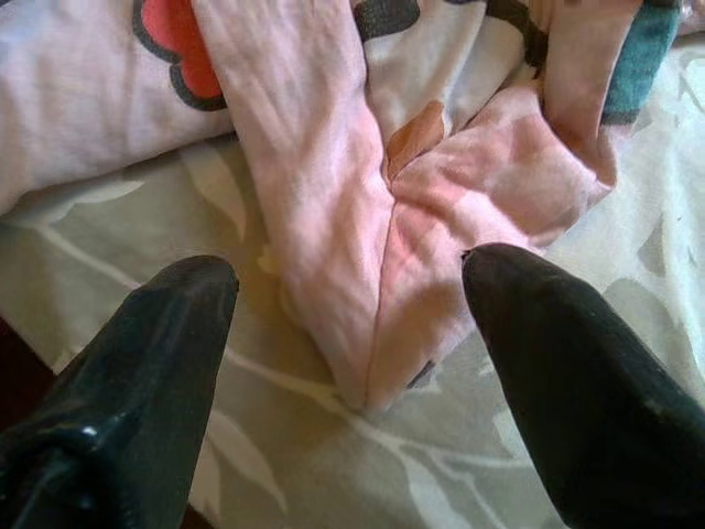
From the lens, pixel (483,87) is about 13 centimeters away.
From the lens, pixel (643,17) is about 12 centimeters away.
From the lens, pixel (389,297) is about 12 centimeters away.
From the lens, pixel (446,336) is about 13 centimeters away.
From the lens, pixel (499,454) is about 13 centimeters away.
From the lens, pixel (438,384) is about 13 centimeters away.
